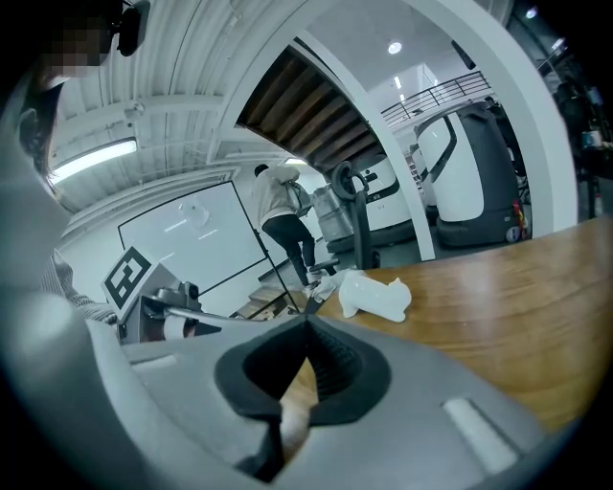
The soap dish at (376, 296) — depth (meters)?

0.286 m.

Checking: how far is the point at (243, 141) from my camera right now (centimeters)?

209.6 cm.

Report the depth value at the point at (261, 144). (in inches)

99.7 in.

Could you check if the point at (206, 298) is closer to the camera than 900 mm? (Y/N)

N.

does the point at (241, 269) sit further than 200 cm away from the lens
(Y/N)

N.

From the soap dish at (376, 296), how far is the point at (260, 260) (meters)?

1.340 m.

